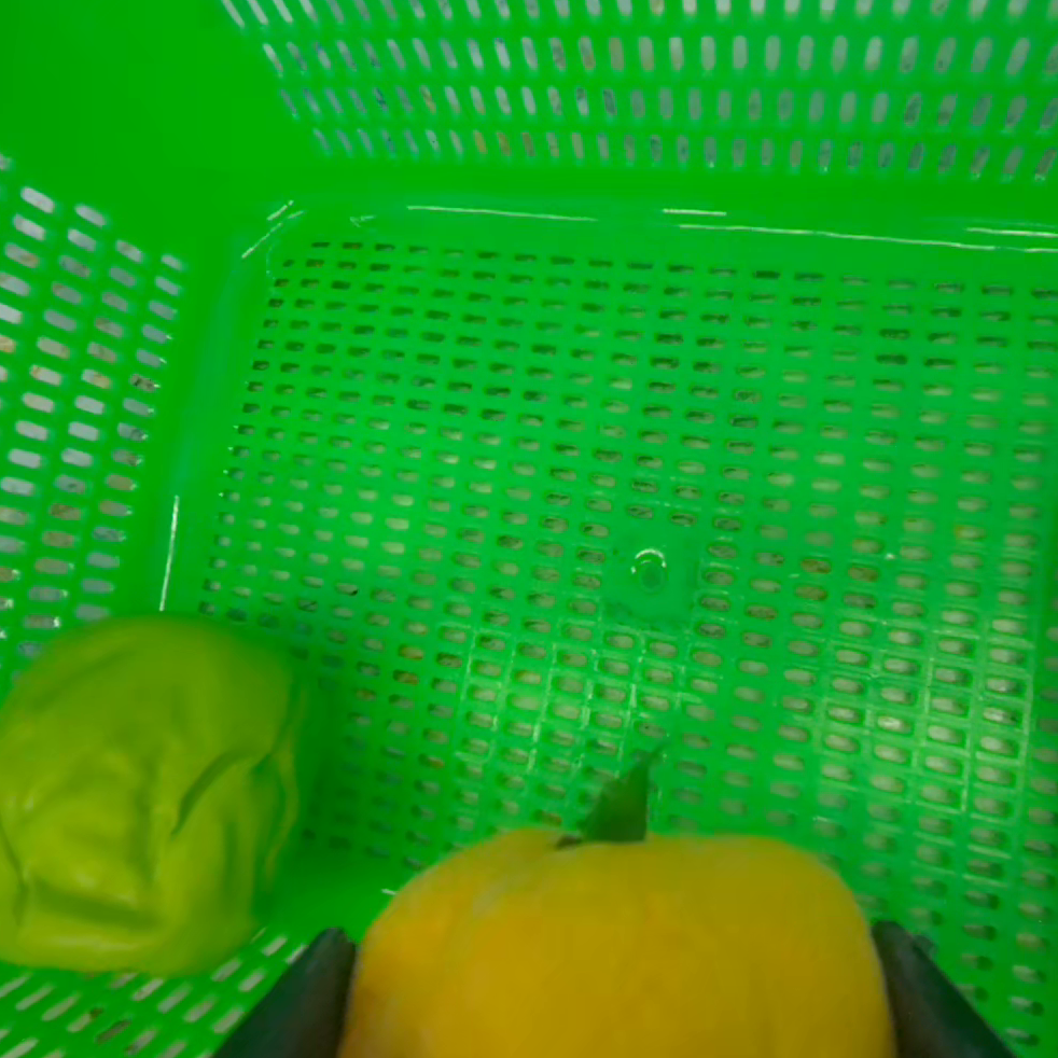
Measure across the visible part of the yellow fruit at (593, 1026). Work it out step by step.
Real size ≈ 5.7 cm
Edges: (348, 1026), (892, 1026)
Size in the image = 892 - 348 = 544 px
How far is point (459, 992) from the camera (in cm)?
7.1
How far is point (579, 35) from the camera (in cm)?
17.0
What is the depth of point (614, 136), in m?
0.19
